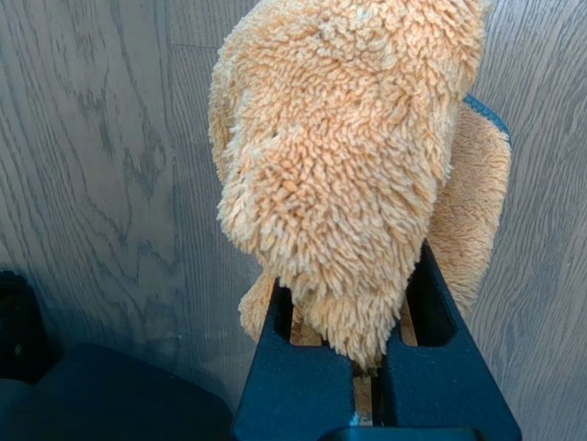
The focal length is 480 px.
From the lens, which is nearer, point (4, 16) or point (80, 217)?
point (4, 16)

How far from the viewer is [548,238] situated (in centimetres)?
45.5

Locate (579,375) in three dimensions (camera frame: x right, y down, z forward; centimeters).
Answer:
(32.6, 17.7, 53.1)

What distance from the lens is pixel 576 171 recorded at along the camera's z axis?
422 millimetres

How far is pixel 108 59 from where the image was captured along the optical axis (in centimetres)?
40.4

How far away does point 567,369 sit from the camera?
0.53 metres

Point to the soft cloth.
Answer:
(345, 130)

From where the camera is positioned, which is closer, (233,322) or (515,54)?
(515,54)

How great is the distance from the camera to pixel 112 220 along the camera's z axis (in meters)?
0.48

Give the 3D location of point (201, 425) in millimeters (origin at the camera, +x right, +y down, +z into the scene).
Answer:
(-96, 213, 501)

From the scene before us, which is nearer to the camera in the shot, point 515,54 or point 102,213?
point 515,54

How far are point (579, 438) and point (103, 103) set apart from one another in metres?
0.66

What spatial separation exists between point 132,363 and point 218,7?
14.99 inches

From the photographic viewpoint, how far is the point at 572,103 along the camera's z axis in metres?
0.40

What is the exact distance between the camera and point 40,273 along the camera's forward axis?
50.9cm

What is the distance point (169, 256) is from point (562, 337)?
0.43 metres

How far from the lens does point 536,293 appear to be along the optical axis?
485mm

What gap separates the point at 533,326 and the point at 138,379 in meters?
0.43
